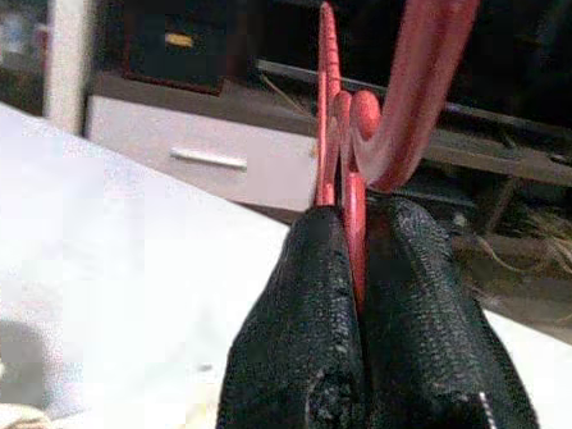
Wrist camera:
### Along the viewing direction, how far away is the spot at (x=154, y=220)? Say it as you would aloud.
forty-nine centimetres

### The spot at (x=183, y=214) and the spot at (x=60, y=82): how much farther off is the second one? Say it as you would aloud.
fifty-two centimetres

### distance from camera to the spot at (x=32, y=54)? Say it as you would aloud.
one hundred seven centimetres

